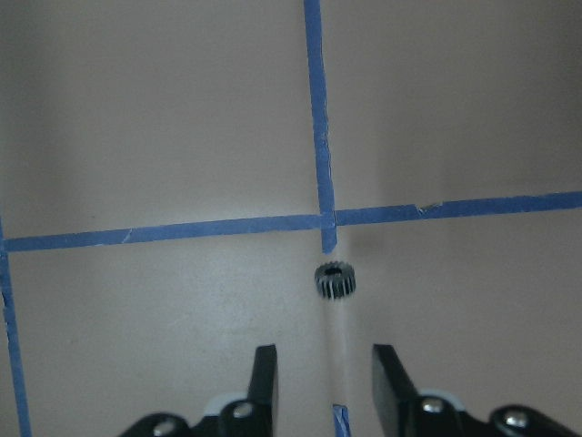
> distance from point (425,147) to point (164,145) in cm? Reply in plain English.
Going straight from point (425,147) to point (164,145) covers 16.9 centimeters.
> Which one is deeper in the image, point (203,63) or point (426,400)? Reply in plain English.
Checking point (426,400) against point (203,63), the farther from the camera turns out to be point (203,63).
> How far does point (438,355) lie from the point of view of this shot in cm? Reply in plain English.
Relative to the camera, point (438,355) sits at a depth of 26.8 centimeters.
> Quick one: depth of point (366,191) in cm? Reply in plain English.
The range from the camera to point (366,191) is 26.7 centimeters.
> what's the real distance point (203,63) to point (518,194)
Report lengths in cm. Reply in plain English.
The distance of point (203,63) from point (518,194) is about 21.4 centimeters.
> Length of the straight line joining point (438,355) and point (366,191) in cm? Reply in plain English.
The segment joining point (438,355) and point (366,191) has a length of 11.3 centimeters.
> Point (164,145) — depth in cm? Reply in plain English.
The z-distance from the camera to point (164,145) is 28.4 centimeters.
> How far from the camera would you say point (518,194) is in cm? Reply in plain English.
Point (518,194) has a depth from the camera of 25.3 centimeters.
